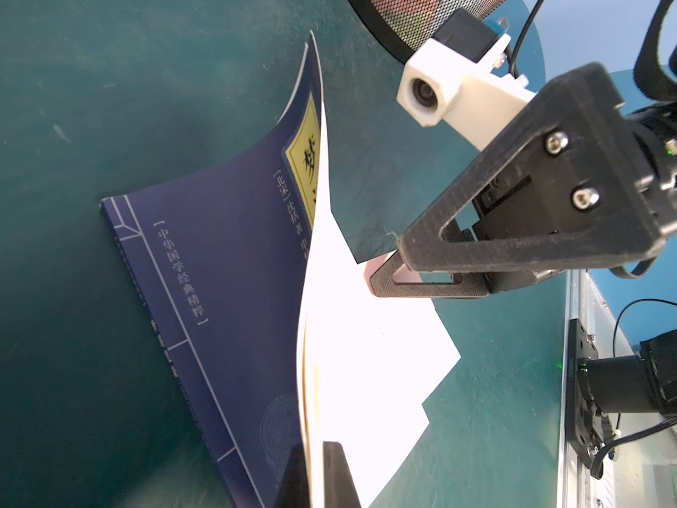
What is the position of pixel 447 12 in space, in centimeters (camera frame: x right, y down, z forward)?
(10.9, -22.7, 32.5)

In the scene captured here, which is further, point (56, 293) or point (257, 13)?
point (257, 13)

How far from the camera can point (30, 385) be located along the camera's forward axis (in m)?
0.103

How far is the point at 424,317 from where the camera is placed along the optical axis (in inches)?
9.78

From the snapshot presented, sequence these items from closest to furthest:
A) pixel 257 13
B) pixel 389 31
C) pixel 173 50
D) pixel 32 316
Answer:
pixel 32 316, pixel 173 50, pixel 257 13, pixel 389 31

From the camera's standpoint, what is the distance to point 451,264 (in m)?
0.135

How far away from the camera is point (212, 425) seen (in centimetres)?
13.1

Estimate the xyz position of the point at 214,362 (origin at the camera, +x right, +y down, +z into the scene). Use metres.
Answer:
(-0.055, 0.045, 0.137)

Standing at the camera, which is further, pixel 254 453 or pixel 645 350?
pixel 645 350

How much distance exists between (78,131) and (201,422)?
13.0cm

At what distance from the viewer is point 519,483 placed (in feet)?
0.895

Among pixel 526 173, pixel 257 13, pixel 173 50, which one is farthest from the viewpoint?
pixel 257 13

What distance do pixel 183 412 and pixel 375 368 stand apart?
0.110 meters

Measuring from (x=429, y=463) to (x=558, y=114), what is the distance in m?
0.202

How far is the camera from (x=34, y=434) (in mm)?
101

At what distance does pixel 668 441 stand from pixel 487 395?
0.631 m

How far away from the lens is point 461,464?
233 millimetres

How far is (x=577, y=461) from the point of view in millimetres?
354

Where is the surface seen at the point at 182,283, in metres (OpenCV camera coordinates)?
(-0.069, 0.013, 0.137)

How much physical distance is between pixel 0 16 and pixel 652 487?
81.2 centimetres

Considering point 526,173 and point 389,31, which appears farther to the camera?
point 389,31

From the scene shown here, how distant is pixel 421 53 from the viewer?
6.56 inches

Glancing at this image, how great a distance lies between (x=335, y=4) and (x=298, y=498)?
36.5 centimetres
